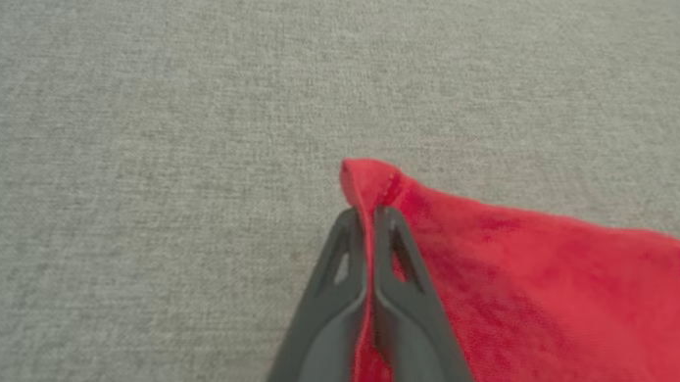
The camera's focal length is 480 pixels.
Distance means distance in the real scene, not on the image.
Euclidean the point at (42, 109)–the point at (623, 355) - 172 millimeters
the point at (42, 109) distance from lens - 144 millimeters
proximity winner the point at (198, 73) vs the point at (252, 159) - the point at (252, 159)
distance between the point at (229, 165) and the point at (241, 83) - 36 millimeters
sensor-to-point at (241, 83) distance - 159 millimeters
